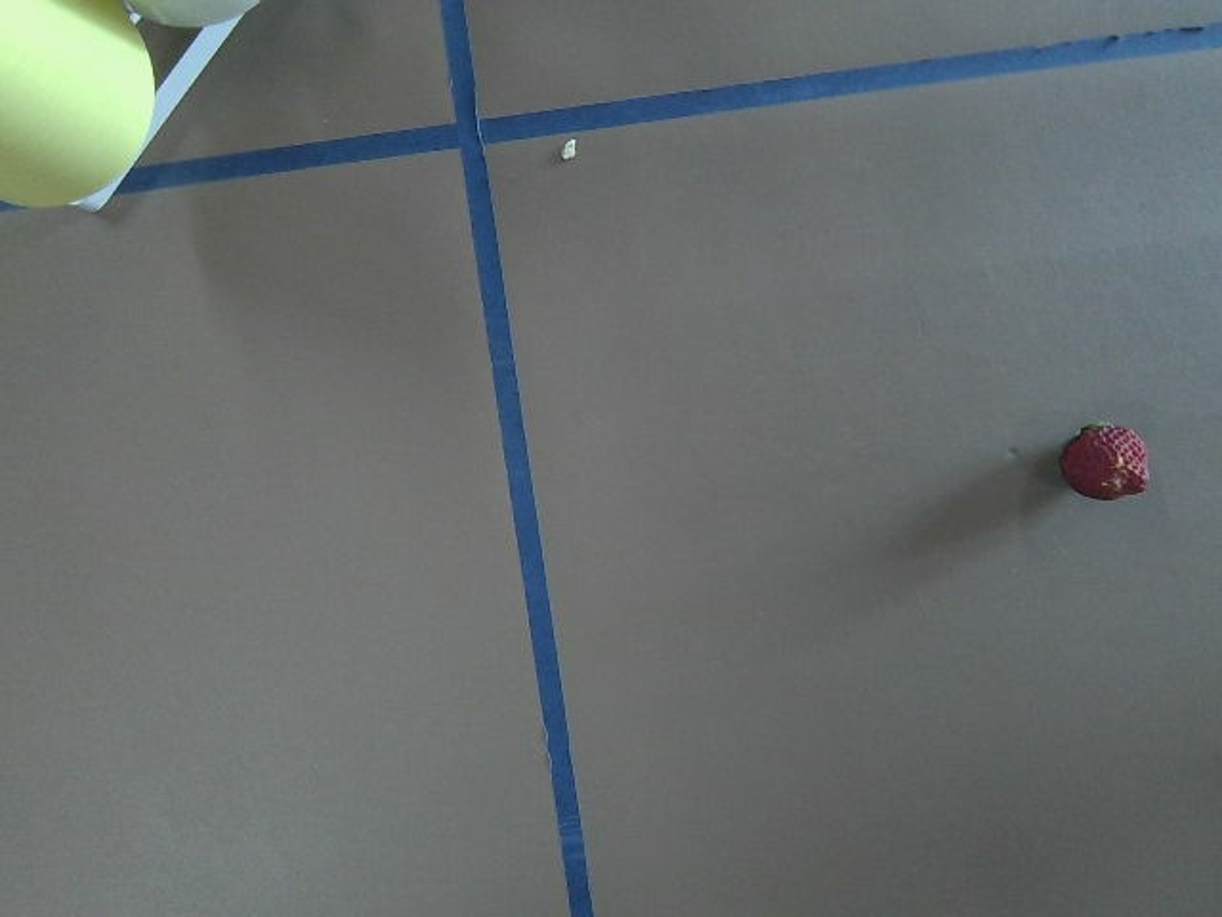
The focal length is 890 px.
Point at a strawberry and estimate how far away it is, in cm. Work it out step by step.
Pixel: (1104, 467)
Edges: (1104, 425), (1104, 499)
Span in pixels = 499 - 425 = 74 px
True span ≈ 3.0 cm
Depth = focal length · true span / span in pixels = 890 · 3.0 / 74 = 36.1 cm
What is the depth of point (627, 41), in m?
0.356
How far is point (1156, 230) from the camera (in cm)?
36.4
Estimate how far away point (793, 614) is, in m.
0.376
